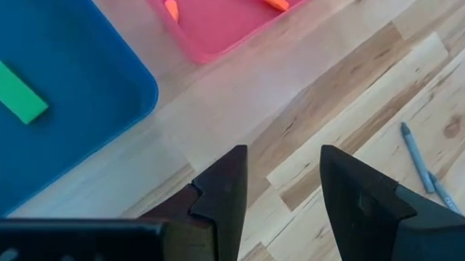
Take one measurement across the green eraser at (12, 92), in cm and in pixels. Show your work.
Actual size ≈ 2.1 cm
Edge pixels: (2, 103), (23, 81)
Apparent size = √((23 - 2)² + (103 - 81)²) = 30 px
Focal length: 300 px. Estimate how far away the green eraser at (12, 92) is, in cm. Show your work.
Depth = focal length · actual size / apparent size = 300 · 2.1 / 30 = 21.0 cm
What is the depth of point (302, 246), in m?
0.29
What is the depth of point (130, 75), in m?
0.25
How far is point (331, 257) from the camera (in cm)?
30.0
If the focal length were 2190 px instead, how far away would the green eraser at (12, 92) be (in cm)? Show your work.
Depth = focal length · actual size / apparent size = 2190 · 2.1 / 30 = 153.3 cm
